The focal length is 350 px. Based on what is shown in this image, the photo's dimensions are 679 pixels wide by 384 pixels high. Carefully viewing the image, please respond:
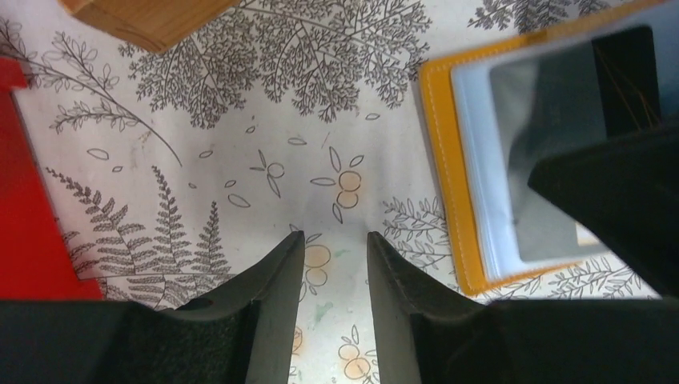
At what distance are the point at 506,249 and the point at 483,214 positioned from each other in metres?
0.019

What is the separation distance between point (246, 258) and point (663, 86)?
0.568ft

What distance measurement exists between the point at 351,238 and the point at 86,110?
120mm

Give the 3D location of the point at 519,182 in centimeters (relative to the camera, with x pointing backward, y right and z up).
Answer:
(-14.2, 7.4, 0.5)

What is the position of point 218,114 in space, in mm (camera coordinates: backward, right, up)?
(-139, -50, 33)

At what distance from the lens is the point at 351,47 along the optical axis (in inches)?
5.39

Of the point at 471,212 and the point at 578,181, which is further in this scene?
the point at 471,212

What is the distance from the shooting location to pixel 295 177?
0.479 feet

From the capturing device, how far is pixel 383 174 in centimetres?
14.8

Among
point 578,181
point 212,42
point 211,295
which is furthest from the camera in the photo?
point 212,42

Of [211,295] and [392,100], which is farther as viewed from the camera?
[392,100]

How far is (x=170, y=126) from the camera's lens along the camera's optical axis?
13.9 centimetres

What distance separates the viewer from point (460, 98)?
0.138 meters

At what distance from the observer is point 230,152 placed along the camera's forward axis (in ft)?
0.468

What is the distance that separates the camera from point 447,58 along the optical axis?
0.139 meters

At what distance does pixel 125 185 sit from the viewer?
5.63 inches

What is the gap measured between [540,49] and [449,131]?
4.6 cm

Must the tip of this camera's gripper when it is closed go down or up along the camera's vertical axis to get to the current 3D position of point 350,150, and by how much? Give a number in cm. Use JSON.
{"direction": "up", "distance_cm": 3.8}

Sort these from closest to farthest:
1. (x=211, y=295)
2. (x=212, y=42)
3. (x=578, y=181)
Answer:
(x=211, y=295)
(x=578, y=181)
(x=212, y=42)

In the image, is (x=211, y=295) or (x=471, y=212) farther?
(x=471, y=212)

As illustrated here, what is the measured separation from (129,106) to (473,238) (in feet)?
0.505

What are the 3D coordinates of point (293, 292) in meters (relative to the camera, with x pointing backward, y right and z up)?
(-0.120, -0.017, -0.034)

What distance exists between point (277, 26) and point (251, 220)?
0.079 metres

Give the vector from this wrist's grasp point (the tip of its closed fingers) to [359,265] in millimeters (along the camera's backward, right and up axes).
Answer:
(-6, 10, -13)

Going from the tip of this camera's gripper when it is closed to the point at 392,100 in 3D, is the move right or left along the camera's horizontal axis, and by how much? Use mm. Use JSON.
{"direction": "right", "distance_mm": 23}

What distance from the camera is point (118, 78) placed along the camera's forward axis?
13.5 cm

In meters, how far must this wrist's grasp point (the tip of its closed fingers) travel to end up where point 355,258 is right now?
0.014
